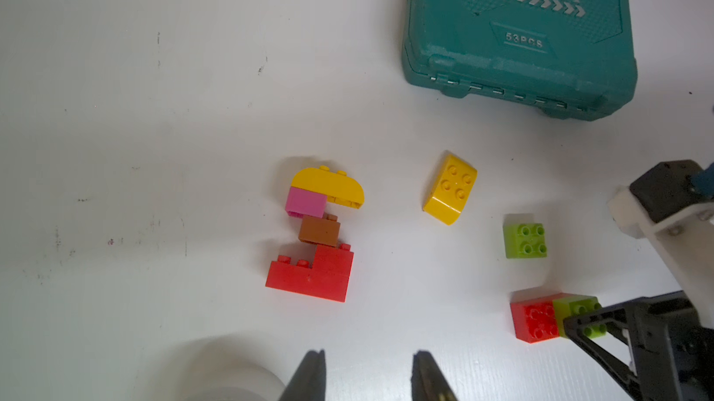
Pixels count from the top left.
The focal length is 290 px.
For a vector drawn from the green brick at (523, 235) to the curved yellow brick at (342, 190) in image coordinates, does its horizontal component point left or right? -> Left
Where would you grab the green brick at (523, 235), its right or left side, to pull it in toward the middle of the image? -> Left
